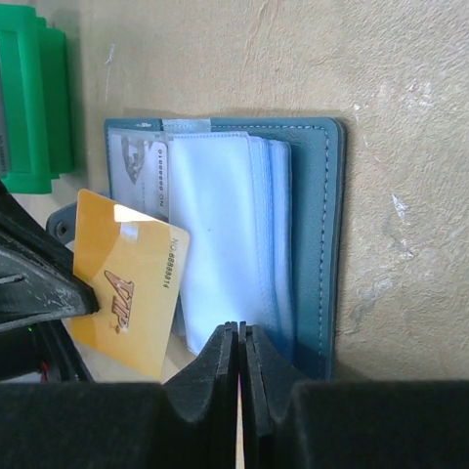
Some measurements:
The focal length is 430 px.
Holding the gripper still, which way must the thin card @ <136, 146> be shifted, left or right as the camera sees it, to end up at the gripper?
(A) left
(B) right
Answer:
(B) right
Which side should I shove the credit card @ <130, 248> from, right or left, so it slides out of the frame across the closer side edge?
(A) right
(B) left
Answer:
(A) right
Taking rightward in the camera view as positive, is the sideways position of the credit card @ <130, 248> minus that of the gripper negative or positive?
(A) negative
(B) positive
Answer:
(A) negative
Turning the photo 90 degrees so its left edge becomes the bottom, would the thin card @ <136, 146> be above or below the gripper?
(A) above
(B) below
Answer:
(B) below
